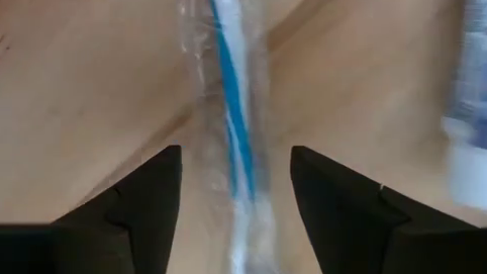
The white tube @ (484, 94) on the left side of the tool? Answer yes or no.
No.
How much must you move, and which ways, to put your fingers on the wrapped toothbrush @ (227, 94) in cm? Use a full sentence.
Measured from the fingertips in the gripper frame, the wrapped toothbrush @ (227, 94) lies 0.4 cm to the left, 2.1 cm up and 0.8 cm forward.
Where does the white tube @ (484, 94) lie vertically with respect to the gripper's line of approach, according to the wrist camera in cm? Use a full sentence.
Viewed through the wrist-mounted camera, the white tube @ (484, 94) is displaced vertically from the gripper's boresight by 2.6 cm up.
